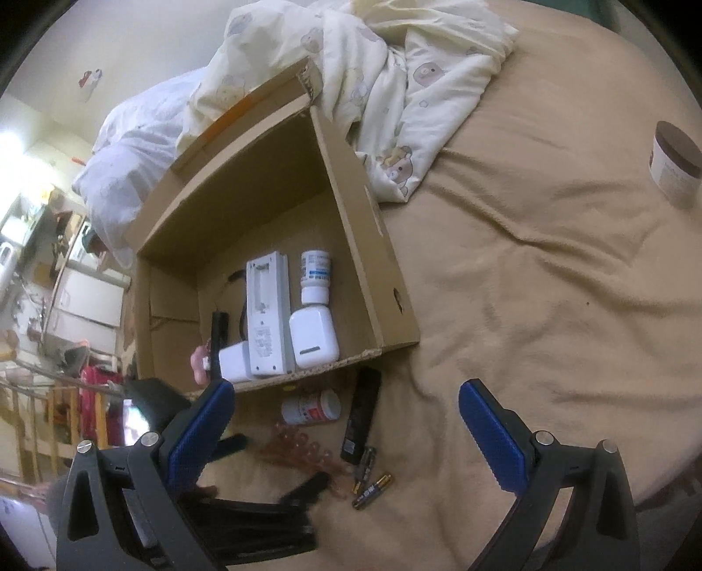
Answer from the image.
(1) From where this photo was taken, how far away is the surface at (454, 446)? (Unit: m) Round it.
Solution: 0.16 m
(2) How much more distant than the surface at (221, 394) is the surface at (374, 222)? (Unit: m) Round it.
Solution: 0.09 m
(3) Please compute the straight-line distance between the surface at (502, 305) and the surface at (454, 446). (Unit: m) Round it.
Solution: 0.11 m
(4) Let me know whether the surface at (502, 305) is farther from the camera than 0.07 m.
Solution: yes
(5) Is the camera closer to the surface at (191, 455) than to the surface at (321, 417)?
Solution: yes
